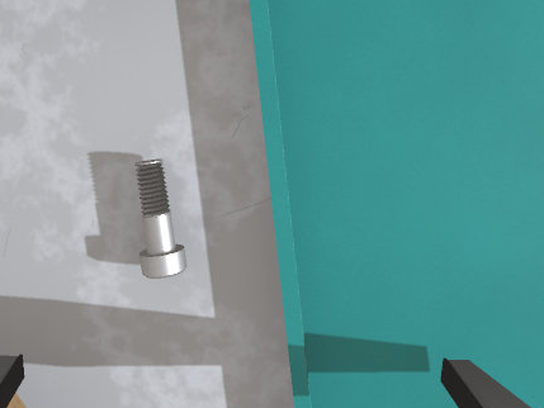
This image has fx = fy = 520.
[request] I'd like to know the distance between the spot at (45, 280) and the spot at (250, 38).
A: 5.7 centimetres
B: 3.6 centimetres
C: 2.2 centimetres
D: 9.2 centimetres
[reply] D: 9.2 centimetres
[request] what's the real distance the bolt at pixel (157, 224) to the spot at (360, 385)
A: 3.6 centimetres
B: 7.1 centimetres
C: 1.8 centimetres
D: 0.9 centimetres
[reply] B: 7.1 centimetres
[request] Say the depth of the spot at (250, 38).
A: 13.6 centimetres
B: 25.7 centimetres
C: 7.1 centimetres
[reply] A: 13.6 centimetres
[request] At what distance from the camera does the bolt at pixel (157, 224) appear?
A: 13.5 centimetres
B: 3.9 centimetres
C: 7.3 centimetres
D: 2.1 centimetres
[reply] A: 13.5 centimetres
